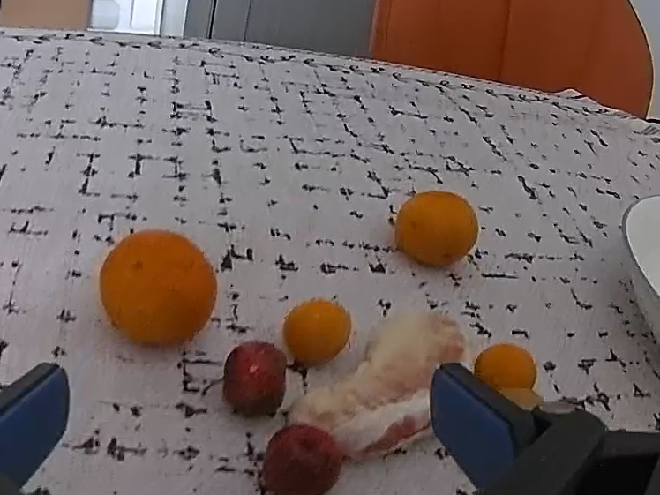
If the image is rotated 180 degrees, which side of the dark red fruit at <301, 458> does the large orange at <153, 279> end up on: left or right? right
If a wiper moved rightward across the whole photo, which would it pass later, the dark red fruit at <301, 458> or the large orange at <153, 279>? the dark red fruit
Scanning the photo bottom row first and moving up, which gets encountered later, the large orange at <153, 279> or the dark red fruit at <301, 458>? the large orange
